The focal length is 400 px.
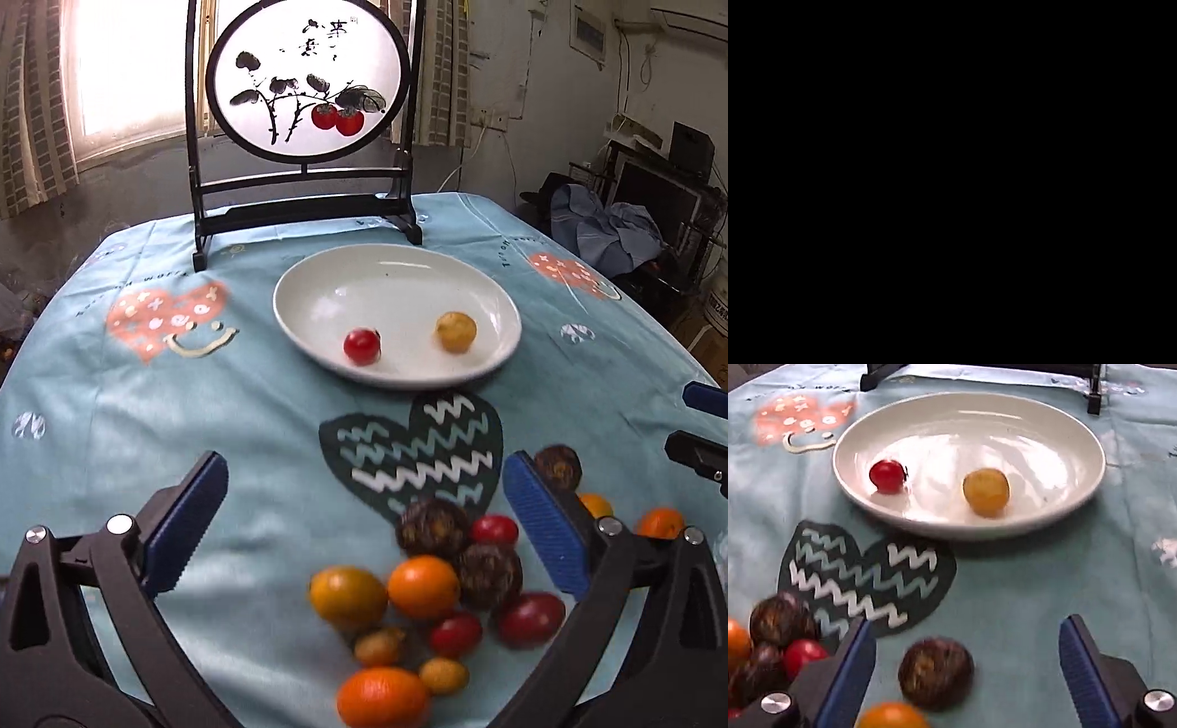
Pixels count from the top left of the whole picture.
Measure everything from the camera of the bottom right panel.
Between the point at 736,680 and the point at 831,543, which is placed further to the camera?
the point at 831,543

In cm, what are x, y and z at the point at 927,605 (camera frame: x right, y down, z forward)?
(-1.7, 4.0, 26.9)

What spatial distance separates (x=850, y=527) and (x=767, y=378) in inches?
19.35

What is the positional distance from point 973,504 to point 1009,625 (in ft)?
0.331

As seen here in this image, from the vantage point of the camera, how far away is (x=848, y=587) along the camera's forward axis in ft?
0.934

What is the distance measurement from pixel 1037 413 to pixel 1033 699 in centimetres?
32.9

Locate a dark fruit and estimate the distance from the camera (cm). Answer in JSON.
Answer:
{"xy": [936, 672], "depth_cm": 20.9}

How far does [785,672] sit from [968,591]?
5.24 inches

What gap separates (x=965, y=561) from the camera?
29.7 centimetres

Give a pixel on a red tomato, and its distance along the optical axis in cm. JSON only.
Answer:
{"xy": [887, 476], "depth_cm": 34.2}

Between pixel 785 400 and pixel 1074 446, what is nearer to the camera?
pixel 1074 446

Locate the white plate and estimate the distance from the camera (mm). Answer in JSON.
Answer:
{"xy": [1041, 444], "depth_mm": 413}

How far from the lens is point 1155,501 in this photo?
32.5 centimetres

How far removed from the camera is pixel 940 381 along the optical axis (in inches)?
22.74

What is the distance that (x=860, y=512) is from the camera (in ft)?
1.119

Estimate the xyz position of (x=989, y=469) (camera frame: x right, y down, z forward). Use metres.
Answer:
(0.030, -0.062, 0.318)

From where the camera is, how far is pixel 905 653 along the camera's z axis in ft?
0.796

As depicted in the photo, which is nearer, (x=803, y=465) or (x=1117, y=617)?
(x=1117, y=617)

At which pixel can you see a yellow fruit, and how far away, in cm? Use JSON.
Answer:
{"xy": [986, 492], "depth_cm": 30.3}

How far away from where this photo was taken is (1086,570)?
0.283 meters

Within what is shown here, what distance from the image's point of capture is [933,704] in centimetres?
20.4
